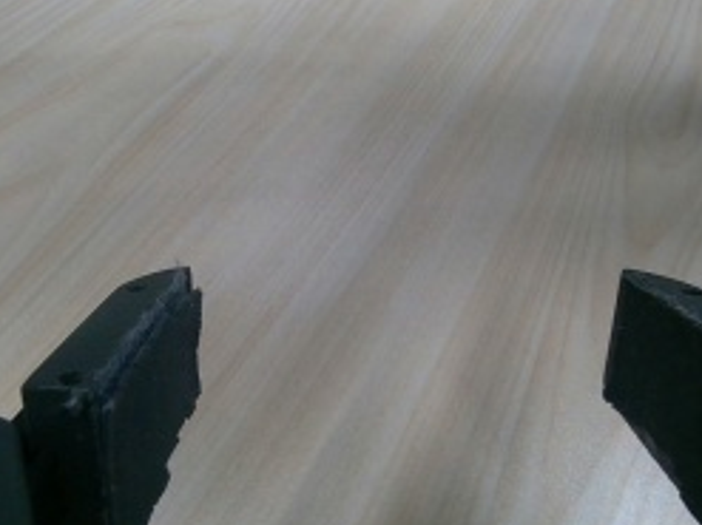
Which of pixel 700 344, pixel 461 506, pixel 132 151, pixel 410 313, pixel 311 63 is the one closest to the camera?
pixel 700 344

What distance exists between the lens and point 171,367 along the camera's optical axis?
0.296ft

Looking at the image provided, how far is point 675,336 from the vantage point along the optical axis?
0.274ft

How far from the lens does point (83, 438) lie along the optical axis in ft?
0.224

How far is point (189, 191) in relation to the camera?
0.187m

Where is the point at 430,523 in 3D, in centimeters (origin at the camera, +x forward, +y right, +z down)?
(13.3, 1.7, 5.7)

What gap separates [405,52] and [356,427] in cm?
14.5

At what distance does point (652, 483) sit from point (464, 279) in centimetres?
6.7

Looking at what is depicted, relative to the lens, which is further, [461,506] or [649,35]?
[649,35]

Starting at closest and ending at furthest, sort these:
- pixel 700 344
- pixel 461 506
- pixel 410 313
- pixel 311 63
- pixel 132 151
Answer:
pixel 700 344 < pixel 461 506 < pixel 410 313 < pixel 132 151 < pixel 311 63

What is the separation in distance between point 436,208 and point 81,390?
133mm

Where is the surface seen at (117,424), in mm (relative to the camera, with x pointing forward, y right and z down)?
(71, -27, 19)

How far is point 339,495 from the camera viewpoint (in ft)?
0.446

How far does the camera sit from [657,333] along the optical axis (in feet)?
0.286

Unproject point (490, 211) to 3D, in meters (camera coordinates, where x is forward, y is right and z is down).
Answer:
(0.185, 0.042, -0.015)

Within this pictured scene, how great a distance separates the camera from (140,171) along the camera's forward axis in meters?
0.192

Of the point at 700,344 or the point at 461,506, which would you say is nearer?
the point at 700,344

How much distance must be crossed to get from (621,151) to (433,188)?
0.214 ft

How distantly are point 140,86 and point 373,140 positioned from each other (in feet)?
0.278

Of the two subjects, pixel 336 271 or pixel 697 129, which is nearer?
pixel 336 271

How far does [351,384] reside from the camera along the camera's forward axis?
152 millimetres

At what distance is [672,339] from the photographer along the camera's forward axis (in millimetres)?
84

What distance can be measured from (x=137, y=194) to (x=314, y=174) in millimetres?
54
